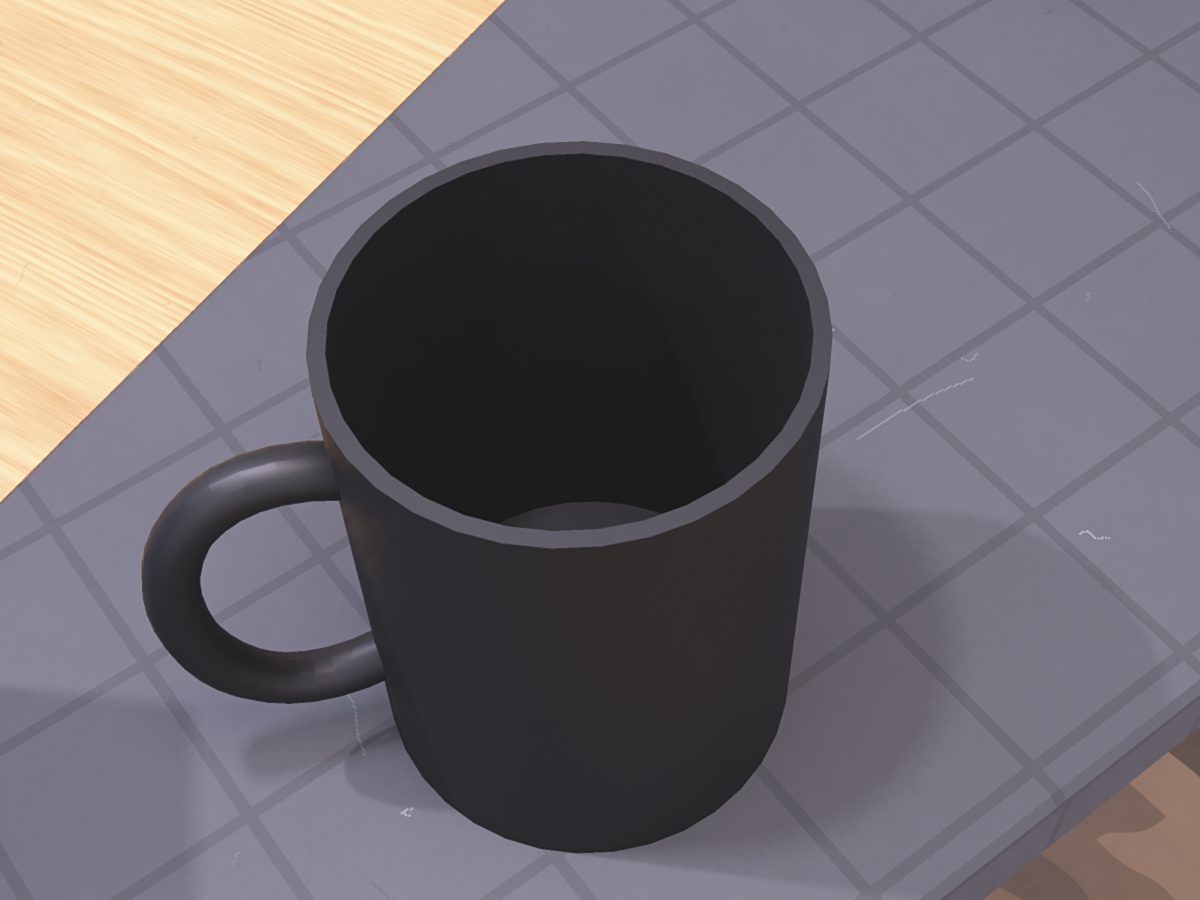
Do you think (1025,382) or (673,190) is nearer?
(673,190)

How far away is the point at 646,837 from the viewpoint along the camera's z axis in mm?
343

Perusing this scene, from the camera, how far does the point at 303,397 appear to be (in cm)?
41.3

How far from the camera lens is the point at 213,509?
11.17 inches

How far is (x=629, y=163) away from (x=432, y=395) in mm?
64

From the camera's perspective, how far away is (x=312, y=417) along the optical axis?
1.342ft

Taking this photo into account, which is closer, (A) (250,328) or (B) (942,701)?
(B) (942,701)

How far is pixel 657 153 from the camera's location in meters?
0.30

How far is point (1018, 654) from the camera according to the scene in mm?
369

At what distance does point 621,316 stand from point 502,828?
0.10 meters

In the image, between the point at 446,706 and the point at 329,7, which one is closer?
the point at 446,706

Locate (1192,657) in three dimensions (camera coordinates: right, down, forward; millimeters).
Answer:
(123, 43, 367)

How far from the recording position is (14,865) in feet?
1.14

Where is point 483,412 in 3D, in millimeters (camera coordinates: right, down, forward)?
(-23, -7, 353)

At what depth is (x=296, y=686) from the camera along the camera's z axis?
0.33m

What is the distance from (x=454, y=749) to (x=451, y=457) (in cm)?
6.2

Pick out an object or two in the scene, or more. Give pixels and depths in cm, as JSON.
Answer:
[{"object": "mug", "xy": [548, 413], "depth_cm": 36.1}]

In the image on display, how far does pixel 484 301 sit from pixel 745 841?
116 mm
